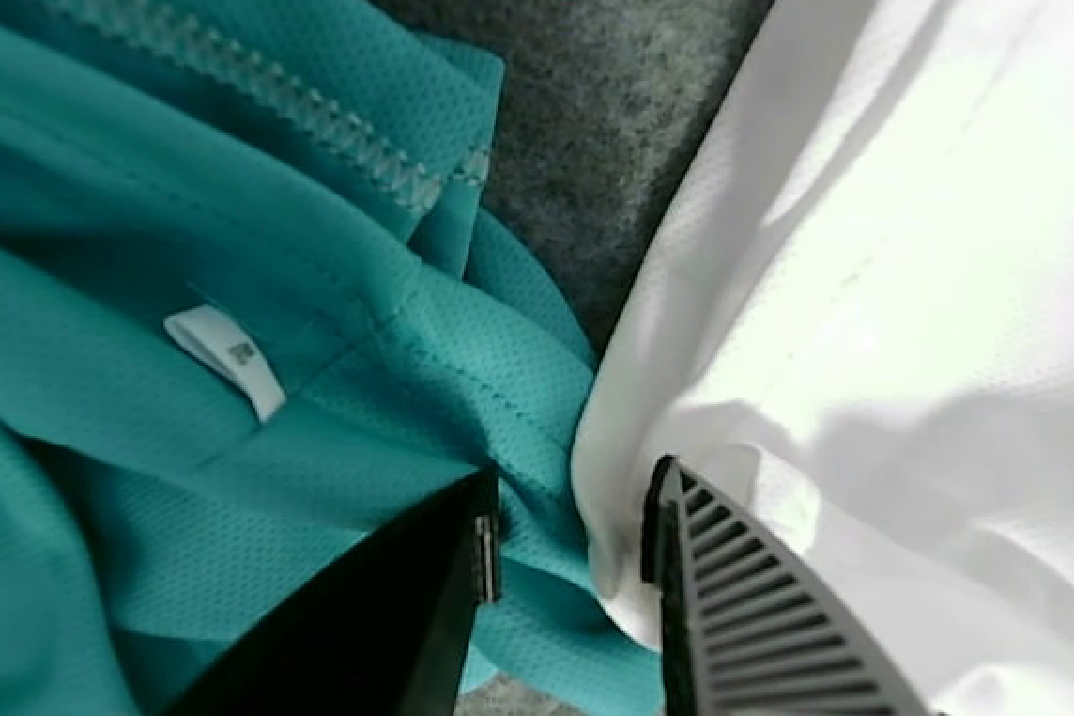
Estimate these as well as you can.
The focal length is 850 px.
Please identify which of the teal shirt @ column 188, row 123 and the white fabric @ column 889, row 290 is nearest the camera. The teal shirt, by the look of it.
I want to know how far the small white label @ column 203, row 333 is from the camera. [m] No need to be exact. Depth: 0.11 m.
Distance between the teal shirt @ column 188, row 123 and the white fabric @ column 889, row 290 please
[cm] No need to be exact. approx 10 cm
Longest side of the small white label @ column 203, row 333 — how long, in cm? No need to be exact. Maybe 2 cm.
